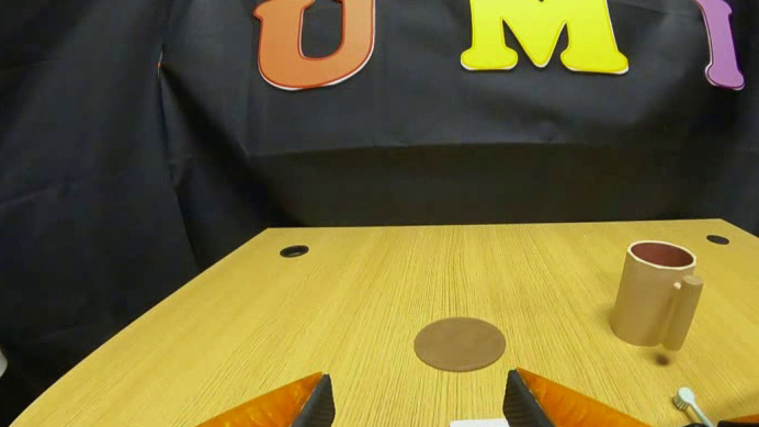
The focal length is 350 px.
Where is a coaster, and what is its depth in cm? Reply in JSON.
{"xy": [460, 345], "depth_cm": 33.8}
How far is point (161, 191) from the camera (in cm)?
62.9
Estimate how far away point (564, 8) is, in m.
0.517
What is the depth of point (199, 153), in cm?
65.1
